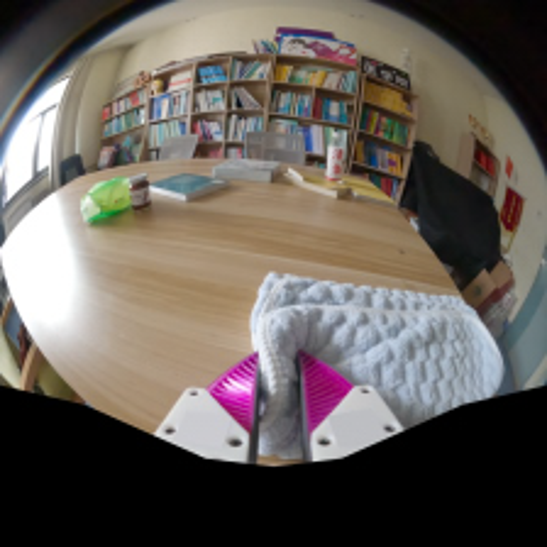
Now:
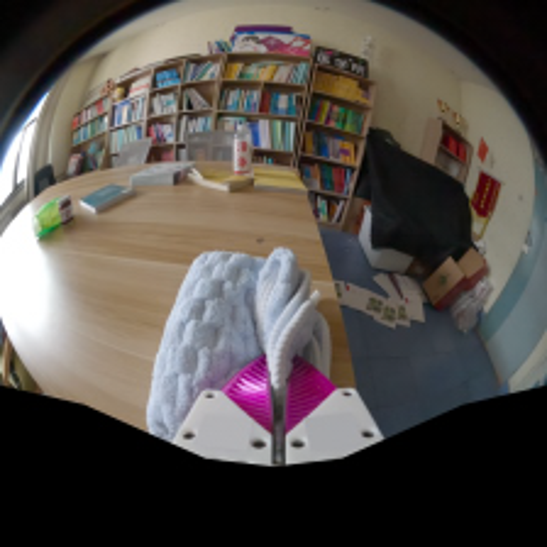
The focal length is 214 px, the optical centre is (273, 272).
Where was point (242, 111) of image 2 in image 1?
[295, 115]
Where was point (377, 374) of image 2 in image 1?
hidden
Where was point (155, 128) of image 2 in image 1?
[201, 124]
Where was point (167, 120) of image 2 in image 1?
[213, 118]
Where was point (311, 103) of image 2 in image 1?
[362, 113]
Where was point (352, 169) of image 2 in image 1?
[399, 180]
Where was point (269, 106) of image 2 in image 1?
[321, 112]
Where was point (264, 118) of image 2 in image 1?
[317, 124]
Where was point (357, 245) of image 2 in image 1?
hidden
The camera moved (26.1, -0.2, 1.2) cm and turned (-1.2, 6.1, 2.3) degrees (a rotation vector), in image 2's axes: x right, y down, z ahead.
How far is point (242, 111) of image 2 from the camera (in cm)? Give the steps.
In image 1: (295, 115)
Lens distortion: too large to triangulate
Estimated depth ≈ 154.3 cm
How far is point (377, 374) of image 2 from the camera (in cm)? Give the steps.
In image 1: hidden, so can't triangulate
Estimated depth ≈ 97.2 cm
